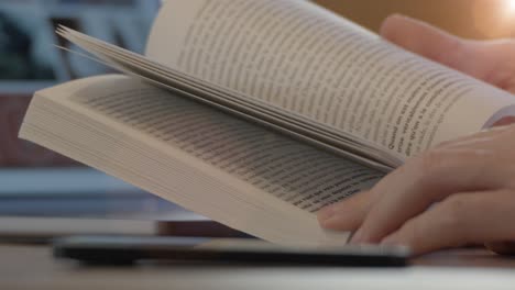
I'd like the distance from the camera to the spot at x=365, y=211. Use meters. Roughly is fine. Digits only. 0.68
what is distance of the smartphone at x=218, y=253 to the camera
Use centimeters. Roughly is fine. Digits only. 52
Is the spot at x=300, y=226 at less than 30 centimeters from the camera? no
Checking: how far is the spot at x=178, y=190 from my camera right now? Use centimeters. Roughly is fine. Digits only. 72
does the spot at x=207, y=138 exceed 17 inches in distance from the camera yes
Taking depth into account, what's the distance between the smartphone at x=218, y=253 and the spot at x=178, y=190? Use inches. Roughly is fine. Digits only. 8
